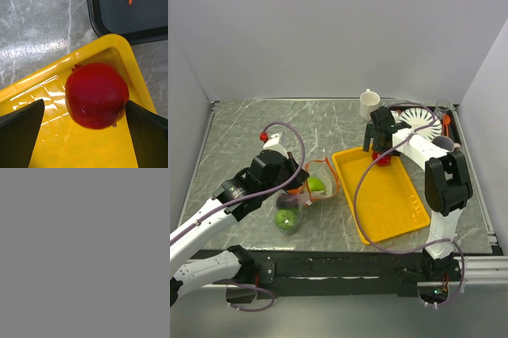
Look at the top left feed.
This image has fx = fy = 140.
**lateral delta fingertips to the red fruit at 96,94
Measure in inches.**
Maybe 0.5 inches right.

